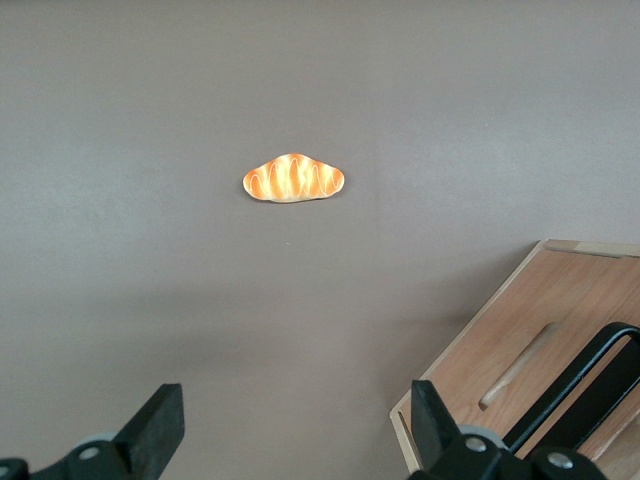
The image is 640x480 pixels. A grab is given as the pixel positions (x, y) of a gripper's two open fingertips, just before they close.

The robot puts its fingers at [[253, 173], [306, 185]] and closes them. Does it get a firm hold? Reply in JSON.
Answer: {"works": false, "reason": "too_narrow"}

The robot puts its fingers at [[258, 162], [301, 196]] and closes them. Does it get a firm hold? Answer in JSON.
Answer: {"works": false, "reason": "finger_hits_object"}

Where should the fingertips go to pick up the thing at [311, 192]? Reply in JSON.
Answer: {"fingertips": [[294, 149], [295, 210]]}

